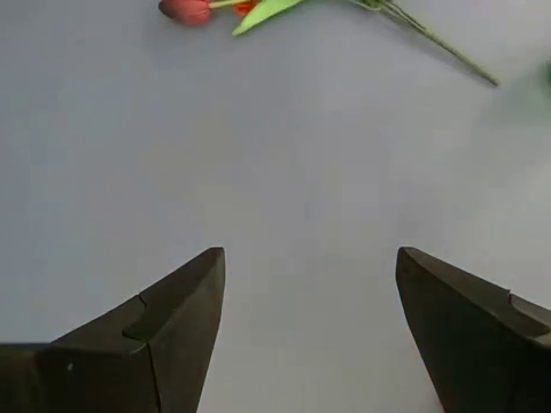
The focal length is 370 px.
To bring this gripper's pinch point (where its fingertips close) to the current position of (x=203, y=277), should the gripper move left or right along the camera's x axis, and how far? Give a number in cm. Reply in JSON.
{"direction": "left", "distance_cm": 2.9}

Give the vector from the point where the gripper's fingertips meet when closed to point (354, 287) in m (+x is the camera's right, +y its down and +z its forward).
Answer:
(0.053, 0.051, 0.206)

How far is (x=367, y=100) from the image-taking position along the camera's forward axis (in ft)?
1.116

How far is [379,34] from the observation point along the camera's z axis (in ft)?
1.146

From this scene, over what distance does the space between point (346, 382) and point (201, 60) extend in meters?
0.314

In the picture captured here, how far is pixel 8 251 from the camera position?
0.336 m

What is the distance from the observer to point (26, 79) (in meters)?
0.361

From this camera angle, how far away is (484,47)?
13.47 inches

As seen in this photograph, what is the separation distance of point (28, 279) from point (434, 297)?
1.164ft

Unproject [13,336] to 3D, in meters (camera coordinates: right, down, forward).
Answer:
(-0.224, 0.112, 0.324)

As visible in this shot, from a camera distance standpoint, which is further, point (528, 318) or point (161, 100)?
point (161, 100)

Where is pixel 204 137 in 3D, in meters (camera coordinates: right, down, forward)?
(-0.064, -0.063, 0.342)

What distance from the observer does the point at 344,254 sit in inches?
12.58

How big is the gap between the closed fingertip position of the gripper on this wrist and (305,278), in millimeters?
214

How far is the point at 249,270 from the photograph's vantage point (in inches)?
12.64

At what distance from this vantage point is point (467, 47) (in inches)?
13.51

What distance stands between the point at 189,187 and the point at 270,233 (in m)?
0.083

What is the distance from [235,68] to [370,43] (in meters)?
0.129

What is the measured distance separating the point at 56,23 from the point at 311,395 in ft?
1.377

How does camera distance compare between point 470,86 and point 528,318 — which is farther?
point 470,86

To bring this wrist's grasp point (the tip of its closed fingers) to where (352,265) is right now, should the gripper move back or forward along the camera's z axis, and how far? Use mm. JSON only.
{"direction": "forward", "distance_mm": 209}

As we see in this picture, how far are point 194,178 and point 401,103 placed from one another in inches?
7.87

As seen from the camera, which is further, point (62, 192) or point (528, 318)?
point (62, 192)

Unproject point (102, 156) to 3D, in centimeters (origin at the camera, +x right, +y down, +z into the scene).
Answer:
(-15.8, -4.6, 34.4)

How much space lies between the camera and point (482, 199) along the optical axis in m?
0.321
